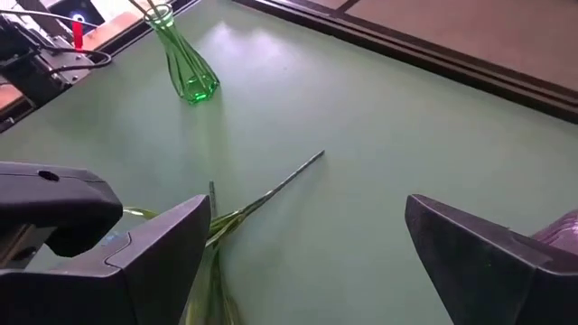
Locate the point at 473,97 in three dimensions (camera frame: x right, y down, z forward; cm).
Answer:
(23.3, -7.8, 36.2)

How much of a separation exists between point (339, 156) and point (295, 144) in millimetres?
57

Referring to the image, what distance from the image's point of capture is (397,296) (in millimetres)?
258

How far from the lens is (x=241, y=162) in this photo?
36.7 centimetres

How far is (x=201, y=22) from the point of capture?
56.5 centimetres

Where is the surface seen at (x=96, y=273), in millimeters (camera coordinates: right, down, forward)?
(-36, 21, 54)

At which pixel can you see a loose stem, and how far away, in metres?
[270,195], 0.335 metres

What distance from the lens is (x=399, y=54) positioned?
1.358ft

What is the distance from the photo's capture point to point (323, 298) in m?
0.268

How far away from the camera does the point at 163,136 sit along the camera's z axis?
416mm

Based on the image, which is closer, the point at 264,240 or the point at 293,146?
the point at 264,240

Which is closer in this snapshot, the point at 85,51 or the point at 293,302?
the point at 293,302

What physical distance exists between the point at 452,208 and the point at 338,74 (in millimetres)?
360

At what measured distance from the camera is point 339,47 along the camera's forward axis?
455 millimetres

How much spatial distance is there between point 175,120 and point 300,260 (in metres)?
0.275

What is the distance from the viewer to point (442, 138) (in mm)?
337

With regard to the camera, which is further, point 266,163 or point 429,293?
point 266,163

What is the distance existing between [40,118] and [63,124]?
0.060 m
